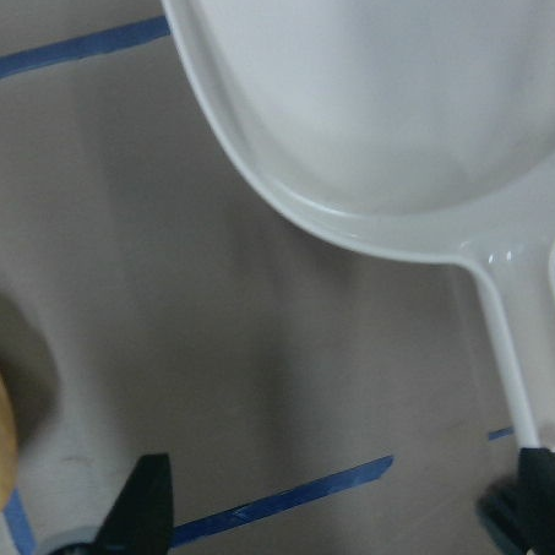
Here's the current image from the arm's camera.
Prompt: Along the gripper's pointing direction, would the handle at (x=542, y=371) lie beyond a 4 inches advance?
Response: nope

Prompt: What is the two-direction offset between the gripper axis and the handle at (x=542, y=371), in inches?
Response: right by 3.4, then up by 0.3

